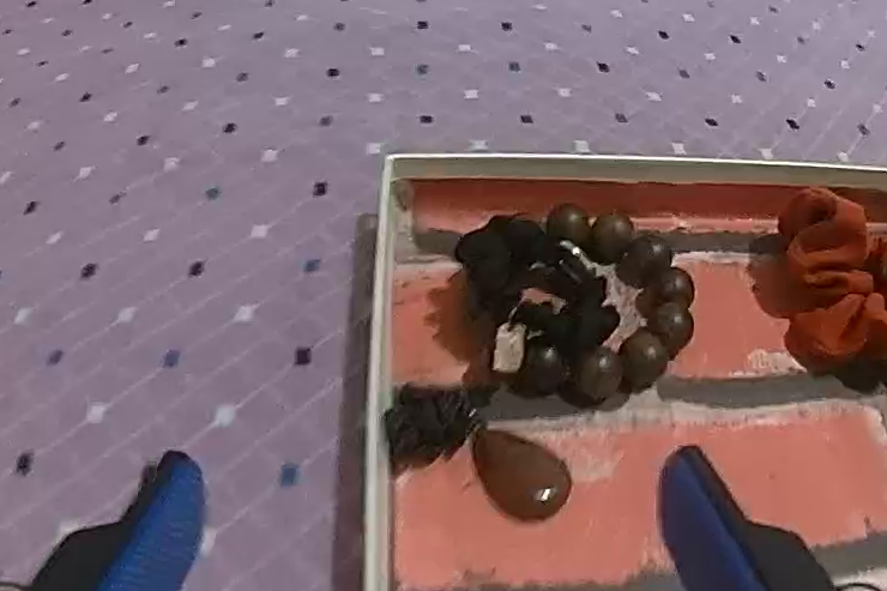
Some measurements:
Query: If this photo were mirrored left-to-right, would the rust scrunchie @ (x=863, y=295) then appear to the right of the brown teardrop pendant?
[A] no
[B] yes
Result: A
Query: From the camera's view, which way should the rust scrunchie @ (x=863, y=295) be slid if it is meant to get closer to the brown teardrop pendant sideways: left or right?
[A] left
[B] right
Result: A
